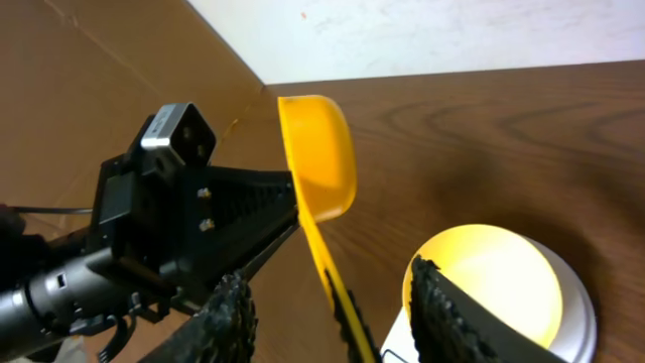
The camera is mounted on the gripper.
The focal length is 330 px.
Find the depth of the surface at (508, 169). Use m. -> 0.391
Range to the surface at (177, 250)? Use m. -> 0.154
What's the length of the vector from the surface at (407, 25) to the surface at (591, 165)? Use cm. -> 32.0
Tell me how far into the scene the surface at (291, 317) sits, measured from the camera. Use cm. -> 45.3
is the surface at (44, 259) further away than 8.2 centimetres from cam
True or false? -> true
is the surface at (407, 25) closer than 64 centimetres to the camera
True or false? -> true
